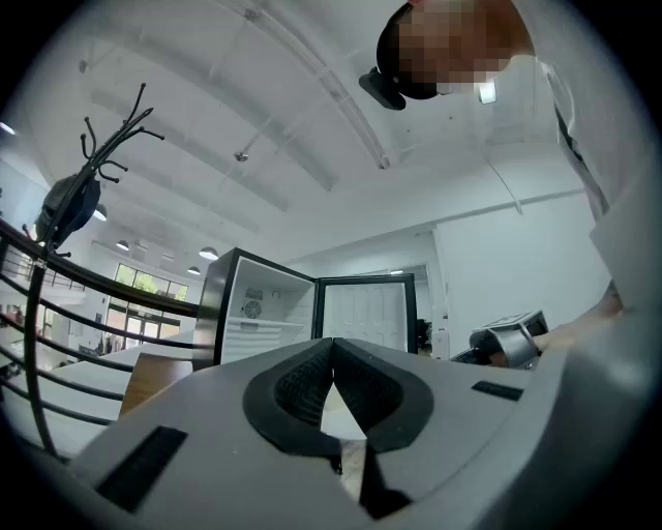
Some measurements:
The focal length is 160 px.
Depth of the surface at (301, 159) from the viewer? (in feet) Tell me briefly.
It's about 8.9 feet away.
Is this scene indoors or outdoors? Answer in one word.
Indoors
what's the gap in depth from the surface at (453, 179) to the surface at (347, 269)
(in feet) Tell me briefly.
My estimate is 7.3 feet.
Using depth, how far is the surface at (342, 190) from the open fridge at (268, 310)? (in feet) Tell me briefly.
I get 10.0 feet.
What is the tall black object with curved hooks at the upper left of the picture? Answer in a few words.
A coat rack
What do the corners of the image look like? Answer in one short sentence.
The corners are dark because of the round fisheye view.
